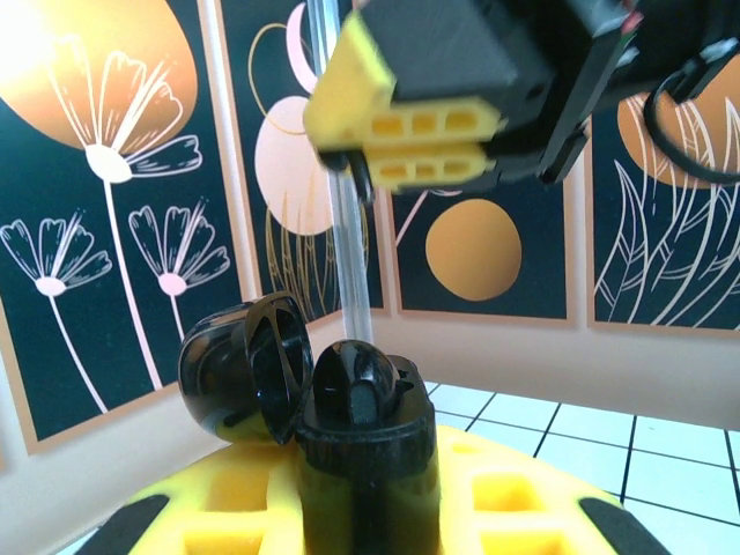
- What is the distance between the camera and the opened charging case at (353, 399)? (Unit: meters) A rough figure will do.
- 0.06 meters
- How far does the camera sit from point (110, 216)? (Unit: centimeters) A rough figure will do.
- 56 centimeters
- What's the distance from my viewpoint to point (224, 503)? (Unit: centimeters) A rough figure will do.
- 7 centimeters
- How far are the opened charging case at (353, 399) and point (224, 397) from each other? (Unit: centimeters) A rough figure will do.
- 2 centimeters
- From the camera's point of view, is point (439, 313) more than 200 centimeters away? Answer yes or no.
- No
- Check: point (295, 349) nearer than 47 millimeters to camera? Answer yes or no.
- No
